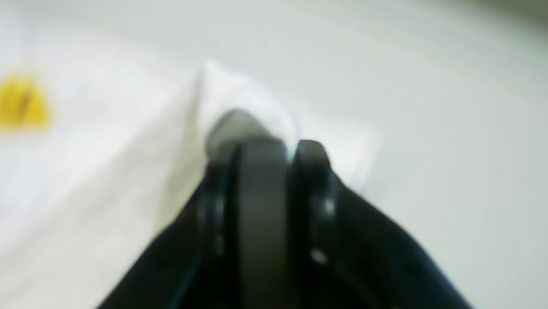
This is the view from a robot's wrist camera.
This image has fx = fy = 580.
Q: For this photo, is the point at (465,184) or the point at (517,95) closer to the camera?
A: The point at (465,184).
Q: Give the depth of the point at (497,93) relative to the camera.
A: 0.501 m.
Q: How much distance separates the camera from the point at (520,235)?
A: 0.415 m.
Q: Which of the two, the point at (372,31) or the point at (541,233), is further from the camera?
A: The point at (372,31).
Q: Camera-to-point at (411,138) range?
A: 0.447 m.
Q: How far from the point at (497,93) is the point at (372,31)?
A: 0.122 m.
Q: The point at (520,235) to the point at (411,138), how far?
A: 0.109 m.
